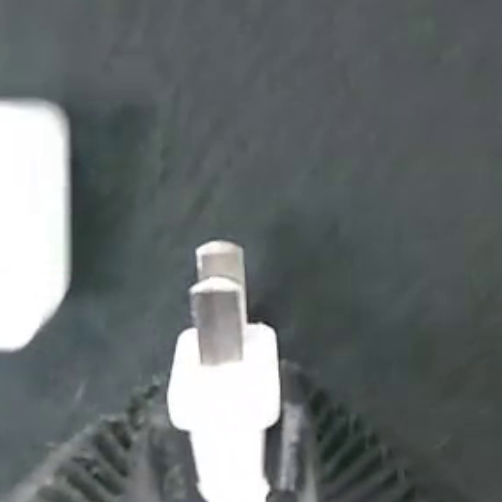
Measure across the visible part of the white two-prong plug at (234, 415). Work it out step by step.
Actual size ≈ 1.6 cm
Opposite edges: (169, 415), (279, 415)
Apparent size = 279 − 169 = 110 px
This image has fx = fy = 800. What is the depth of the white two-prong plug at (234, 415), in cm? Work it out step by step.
Distance from the camera = focal length × actual size / apparent size = 800 × 1.6 / 110 = 11.6 cm
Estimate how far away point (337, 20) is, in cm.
12.1
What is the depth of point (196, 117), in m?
0.12
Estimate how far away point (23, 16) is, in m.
0.12
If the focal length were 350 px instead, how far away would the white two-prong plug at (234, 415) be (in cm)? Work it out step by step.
Distance from the camera = focal length × actual size / apparent size = 350 × 1.6 / 110 = 5.1 cm
